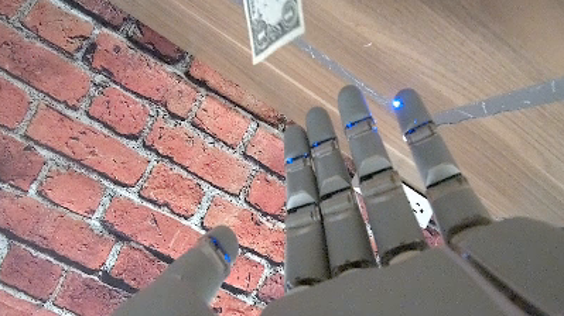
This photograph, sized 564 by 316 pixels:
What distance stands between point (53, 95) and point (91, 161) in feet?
0.350

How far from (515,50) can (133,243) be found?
52.9cm

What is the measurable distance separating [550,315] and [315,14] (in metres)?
0.245

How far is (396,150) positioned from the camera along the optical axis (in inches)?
16.36

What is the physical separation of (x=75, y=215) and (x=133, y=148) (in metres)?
0.129

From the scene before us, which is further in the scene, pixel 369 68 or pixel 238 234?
pixel 238 234

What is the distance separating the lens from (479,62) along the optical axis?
20.4 cm

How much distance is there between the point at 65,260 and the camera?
48.8 centimetres

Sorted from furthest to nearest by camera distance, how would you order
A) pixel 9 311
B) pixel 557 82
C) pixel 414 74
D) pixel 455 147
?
pixel 9 311, pixel 455 147, pixel 414 74, pixel 557 82

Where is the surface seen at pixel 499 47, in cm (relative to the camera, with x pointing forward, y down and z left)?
(18.5, -5.9, -12.7)

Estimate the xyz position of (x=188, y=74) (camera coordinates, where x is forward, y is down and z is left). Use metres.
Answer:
(0.545, -0.127, 0.156)

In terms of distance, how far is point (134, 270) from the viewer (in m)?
0.504

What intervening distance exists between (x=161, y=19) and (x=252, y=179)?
0.852 feet

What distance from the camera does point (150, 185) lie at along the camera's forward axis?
1.703 feet

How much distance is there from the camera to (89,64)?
51.6cm

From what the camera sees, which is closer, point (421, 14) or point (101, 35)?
point (421, 14)

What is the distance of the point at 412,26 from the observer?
211 mm

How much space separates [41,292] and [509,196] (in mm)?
660

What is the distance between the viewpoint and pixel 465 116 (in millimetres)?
263

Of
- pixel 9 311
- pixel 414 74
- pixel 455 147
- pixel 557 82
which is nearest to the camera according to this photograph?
pixel 557 82

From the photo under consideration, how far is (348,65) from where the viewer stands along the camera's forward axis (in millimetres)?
297

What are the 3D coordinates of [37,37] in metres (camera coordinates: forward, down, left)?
(0.511, -0.167, 0.374)
